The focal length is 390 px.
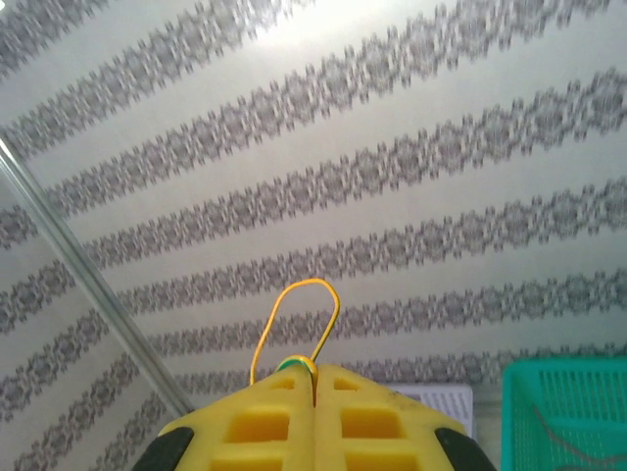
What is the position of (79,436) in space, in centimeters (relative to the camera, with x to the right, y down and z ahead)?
(-49.4, 41.5, 80.5)

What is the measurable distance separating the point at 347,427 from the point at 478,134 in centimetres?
51.3

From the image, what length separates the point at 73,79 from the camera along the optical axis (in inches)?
25.79

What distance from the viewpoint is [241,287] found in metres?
0.773

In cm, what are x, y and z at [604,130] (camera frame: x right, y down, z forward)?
(35.1, -13.1, 45.9)

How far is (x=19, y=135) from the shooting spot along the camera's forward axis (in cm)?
75.4

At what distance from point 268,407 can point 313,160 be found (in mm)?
546

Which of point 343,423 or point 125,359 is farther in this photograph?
point 125,359

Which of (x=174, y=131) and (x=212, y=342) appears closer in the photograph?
(x=174, y=131)

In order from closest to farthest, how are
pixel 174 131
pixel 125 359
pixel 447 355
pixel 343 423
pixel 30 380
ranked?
pixel 343 423, pixel 174 131, pixel 447 355, pixel 30 380, pixel 125 359

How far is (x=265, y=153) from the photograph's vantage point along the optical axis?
615 mm

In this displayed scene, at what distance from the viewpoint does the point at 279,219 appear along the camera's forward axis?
666 millimetres

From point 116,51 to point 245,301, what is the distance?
49.5cm

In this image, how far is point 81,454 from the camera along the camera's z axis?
80.2 centimetres

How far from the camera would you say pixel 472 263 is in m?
0.596

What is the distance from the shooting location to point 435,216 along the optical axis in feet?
1.897

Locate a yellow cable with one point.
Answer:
(295,294)

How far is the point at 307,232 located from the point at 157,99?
0.328 m
